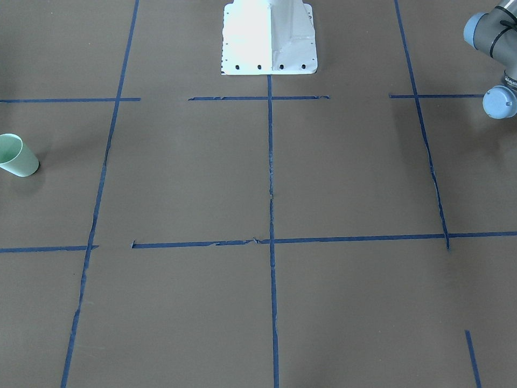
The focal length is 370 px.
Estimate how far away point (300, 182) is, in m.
0.90
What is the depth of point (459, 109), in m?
1.01
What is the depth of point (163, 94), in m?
0.98
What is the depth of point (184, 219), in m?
0.85
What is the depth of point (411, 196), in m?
0.89
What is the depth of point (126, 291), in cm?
78.0
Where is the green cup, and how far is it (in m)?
(8, 151), 0.853 m
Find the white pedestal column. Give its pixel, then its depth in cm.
(261, 37), 99.5 cm
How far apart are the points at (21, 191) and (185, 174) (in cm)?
37.4
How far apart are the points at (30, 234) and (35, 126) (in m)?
0.29
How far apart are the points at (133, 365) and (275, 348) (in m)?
0.28
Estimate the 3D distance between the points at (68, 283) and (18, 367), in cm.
17.0
